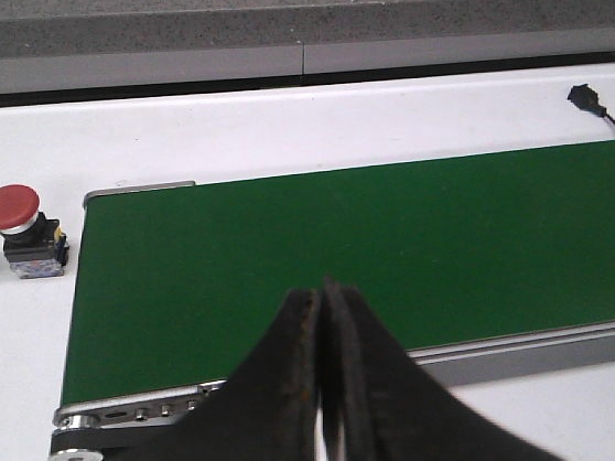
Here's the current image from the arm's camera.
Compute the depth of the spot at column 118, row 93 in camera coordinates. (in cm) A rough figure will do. 56
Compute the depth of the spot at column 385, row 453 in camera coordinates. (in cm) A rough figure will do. 7
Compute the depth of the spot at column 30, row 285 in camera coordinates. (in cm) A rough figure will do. 43
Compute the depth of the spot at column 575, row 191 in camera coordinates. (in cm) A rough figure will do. 40
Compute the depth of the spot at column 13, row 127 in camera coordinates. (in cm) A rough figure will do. 53
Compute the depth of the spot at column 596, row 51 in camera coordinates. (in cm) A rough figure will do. 59
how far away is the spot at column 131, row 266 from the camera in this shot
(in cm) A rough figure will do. 36
